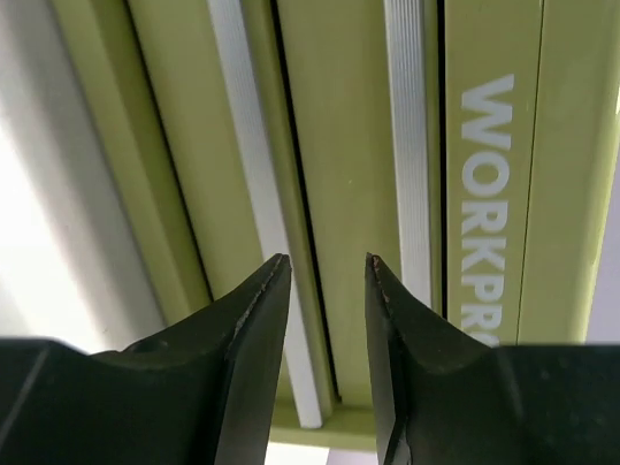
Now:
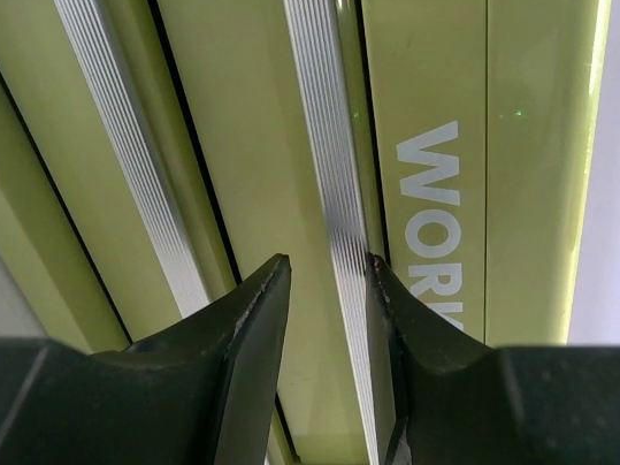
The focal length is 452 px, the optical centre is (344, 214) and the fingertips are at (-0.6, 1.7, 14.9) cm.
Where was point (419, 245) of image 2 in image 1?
[472, 184]
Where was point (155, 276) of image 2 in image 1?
[242, 218]
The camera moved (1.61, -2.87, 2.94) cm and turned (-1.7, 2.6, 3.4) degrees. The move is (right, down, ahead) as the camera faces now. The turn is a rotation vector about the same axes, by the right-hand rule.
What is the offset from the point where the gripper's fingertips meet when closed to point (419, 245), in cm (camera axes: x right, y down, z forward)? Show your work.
Match in image 1: (472, 184)
Lens distortion: small
Corrected for the turn = (472, 184) rotated by (1.7, -2.6, -3.4) degrees = (448, 164)
Parallax in y = 164 − 245 = -81 px
Pixels from centre = 164 − 214 = -50 px
Depth = (focal length × move down − pixels from centre × move ahead) / parallax = (452 × (-2.87) − (-50) × 2.94) / (-81) = (-1297.24 − (-147)) / (-81) = -1150.24 / (-81) = 14.2 cm
Right of the camera = (x − centre x) × depth / focal length = (419 − 344) × 14.2 / 452 = 2.4 cm
Down from the camera = (y − centre y) × depth / focal length = (245 − 214) × 14.2 / 452 = 1.0 cm
From the fingertips = (right, down, depth) − fingertips = (2.4, 1.0, 14.2) − (-0.6, 1.7, 14.9) = (3.0, -0.7, -0.7) cm
If I closed now, would that point be between the fingertips? maybe
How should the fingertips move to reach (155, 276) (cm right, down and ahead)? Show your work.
Match in image 1: (242, 218)
Lens distortion: small
Corrected for the turn = (242, 218) rotated by (1.7, -2.6, -3.4) degrees = (220, 211)
Parallax in x = 220 − 155 = 65 px
Pixels from centre = 220 − 344 = -124 px
Depth = (focal length × move right − pixels from centre × move ahead) / parallax = (452 × 1.61 − (-124) × 2.94) / 65 = (727.72 − (-364.56)) / 65 = 1092.28 / 65 = 16.8 cm
Right of the camera = (x − centre x) × depth / focal length = (155 − 344) × 16.8 / 452 = -7.0 cm
Down from the camera = (y − centre y) × depth / focal length = (276 − 214) × 16.8 / 452 = 2.3 cm
From the fingertips = (right, down, depth) − fingertips = (-7.0, 2.3, 16.8) − (-0.6, 1.7, 14.9) = (-6.4, 0.6, 1.9) cm
If I closed now, would that point be between the fingertips? no
